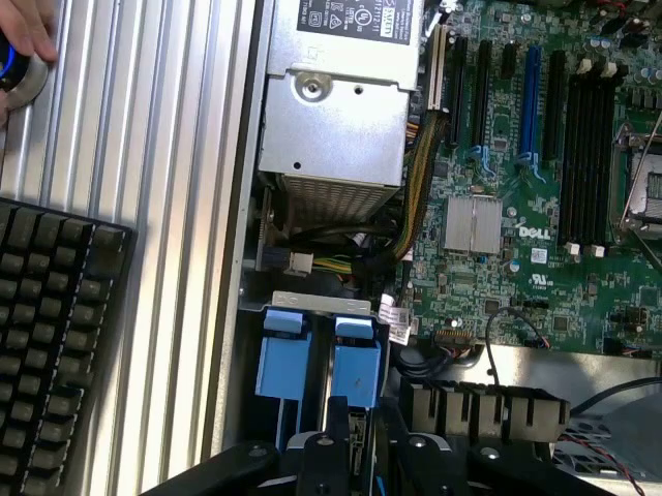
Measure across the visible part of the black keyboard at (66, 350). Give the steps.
True size ~ 18.1 cm
Endpoints: (66, 214), (66, 458)
Size in the image = 458 - 214 = 244 px
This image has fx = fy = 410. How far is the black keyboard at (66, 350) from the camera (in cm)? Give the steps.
Depth = focal length * true size / size in the image = 410 * 18.1 / 244 = 30.4 cm
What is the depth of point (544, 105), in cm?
33.2
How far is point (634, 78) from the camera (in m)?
0.335
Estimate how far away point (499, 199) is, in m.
0.323
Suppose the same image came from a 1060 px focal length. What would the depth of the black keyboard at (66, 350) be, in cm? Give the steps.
Depth = focal length * true size / size in the image = 1060 * 18.1 / 244 = 78.6 cm
